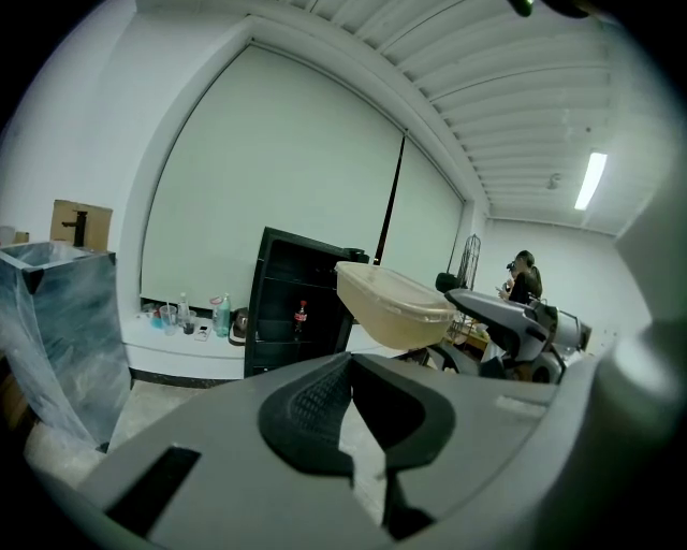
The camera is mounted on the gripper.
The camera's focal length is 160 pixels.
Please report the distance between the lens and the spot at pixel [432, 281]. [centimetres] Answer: 222.9
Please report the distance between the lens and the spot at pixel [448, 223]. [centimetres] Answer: 226.4
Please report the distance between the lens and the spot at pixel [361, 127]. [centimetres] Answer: 118.2
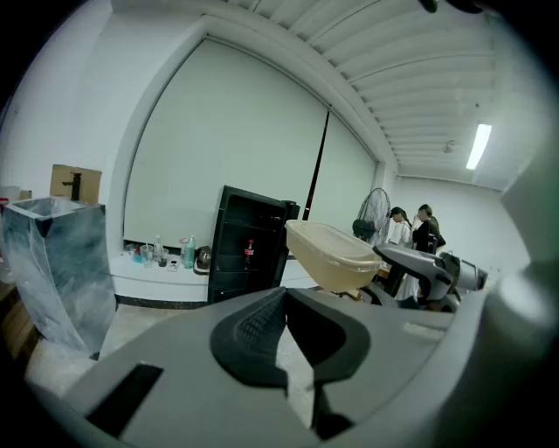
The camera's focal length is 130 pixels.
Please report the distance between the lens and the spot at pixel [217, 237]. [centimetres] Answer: 58.2
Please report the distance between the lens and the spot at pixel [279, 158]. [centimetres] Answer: 128.0
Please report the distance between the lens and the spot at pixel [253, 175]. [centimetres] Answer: 117.8
